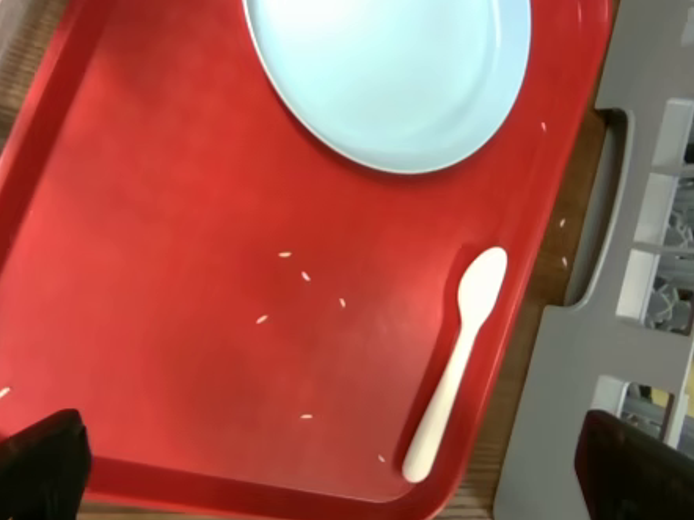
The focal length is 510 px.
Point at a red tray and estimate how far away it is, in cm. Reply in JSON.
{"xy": [116, 255], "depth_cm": 24.1}
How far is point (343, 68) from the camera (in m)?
0.282
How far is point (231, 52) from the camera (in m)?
0.257
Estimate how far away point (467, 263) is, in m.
0.336
